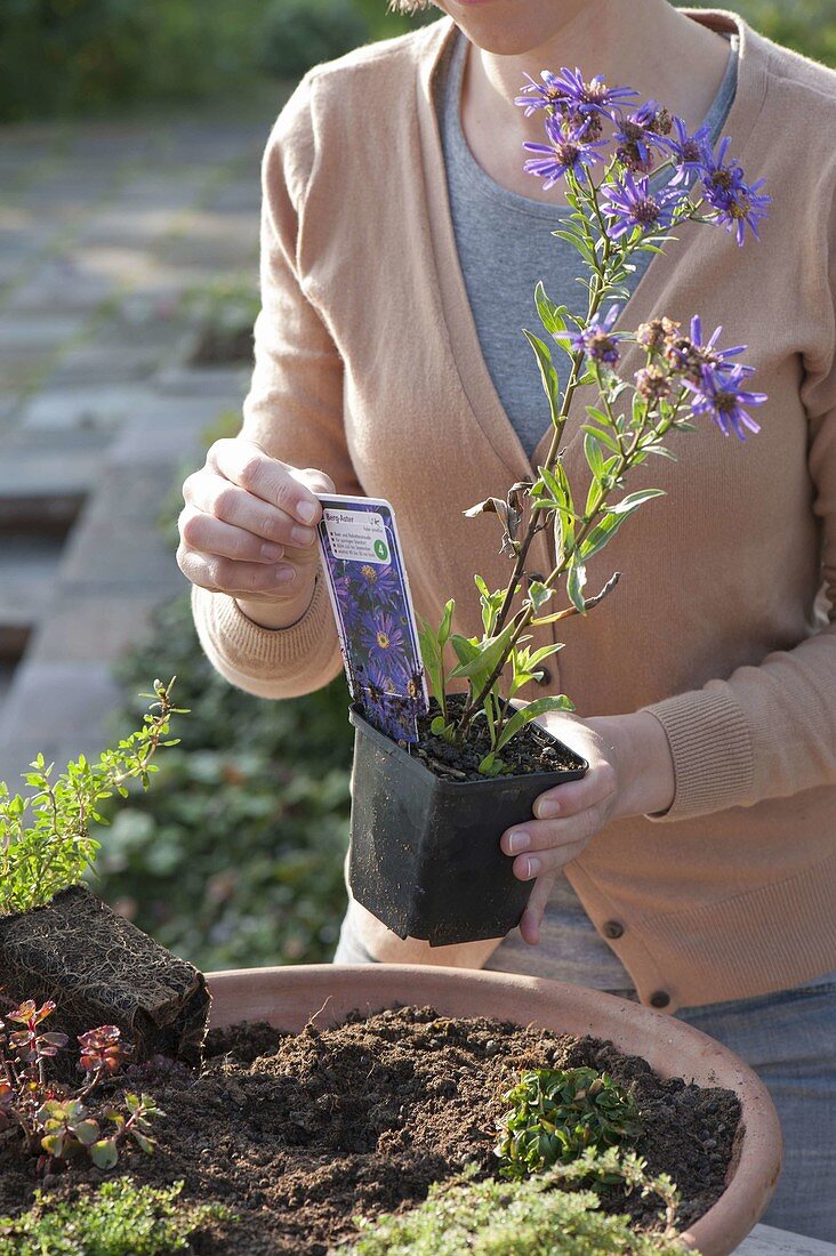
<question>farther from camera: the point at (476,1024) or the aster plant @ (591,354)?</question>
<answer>point at (476,1024)</answer>
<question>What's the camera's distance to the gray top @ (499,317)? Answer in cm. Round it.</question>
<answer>126</answer>
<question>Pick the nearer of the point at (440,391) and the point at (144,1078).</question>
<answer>point at (144,1078)</answer>
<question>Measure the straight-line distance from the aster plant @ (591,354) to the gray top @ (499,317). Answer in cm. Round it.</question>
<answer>33</answer>
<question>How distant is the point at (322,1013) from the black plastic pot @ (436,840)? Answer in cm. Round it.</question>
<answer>15</answer>
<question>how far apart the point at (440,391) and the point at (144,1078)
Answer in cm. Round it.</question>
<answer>41</answer>
